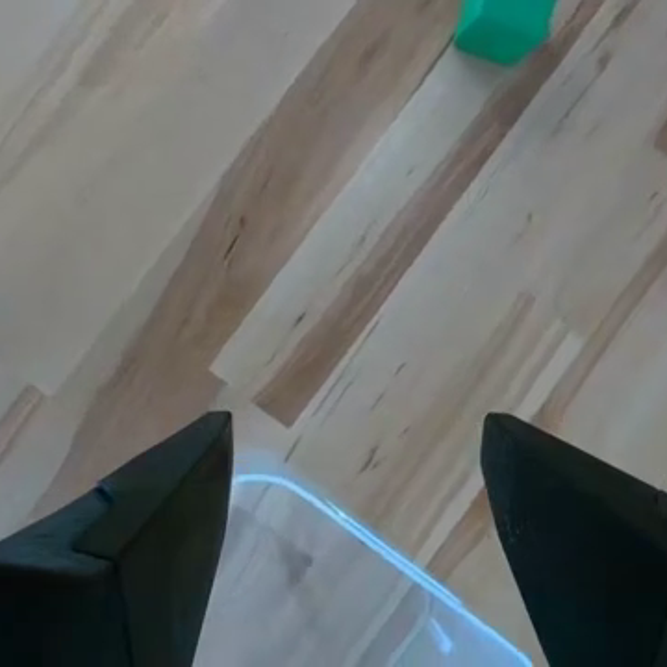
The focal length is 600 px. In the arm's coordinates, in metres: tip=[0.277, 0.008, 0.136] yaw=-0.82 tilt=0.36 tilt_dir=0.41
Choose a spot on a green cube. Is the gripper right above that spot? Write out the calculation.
Green cube: pixel (501, 34)
Spot straight below the gripper: (293, 380)
Offset right in the image ~ 0.083 m
Offset up in the image ~ 0.144 m
Image right, in the arm's axes = (cos(yaw), sin(yaw)) = (cos(-0.82), sin(-0.82)) = (0.682, -0.731)
Image up, in the arm's axes = (-sin(yaw), cos(yaw)) = (0.731, 0.682)
Move = offset right * image right + offset up * image up = 0.083 * (0.682, -0.731) + 0.144 * (0.731, 0.682) = (0.162, 0.038) m
Target = tip + move = (0.277, 0.008) + (0.162, 0.038) = (0.439, 0.046) m
Length of the move = sqrt(0.162**2 + 0.038**2) = 0.166 m
Lined up (within 0.02 m)? 0.166 >= 0.02, so no
